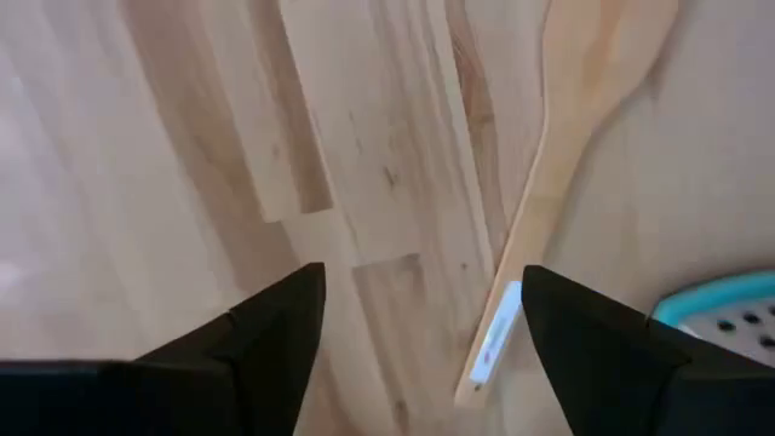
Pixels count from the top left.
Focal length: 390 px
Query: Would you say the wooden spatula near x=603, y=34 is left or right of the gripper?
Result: Right, that's it.
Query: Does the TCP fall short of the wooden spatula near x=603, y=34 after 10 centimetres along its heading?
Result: Yes
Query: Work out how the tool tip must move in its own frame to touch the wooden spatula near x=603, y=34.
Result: You'd move 10.4 centimetres to the right, 7.8 centimetres up and 13.4 centimetres forward.
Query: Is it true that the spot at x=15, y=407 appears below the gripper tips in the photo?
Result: Yes.
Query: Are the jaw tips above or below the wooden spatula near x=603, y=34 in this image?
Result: The jaw tips appear below the wooden spatula near x=603, y=34 in the image.
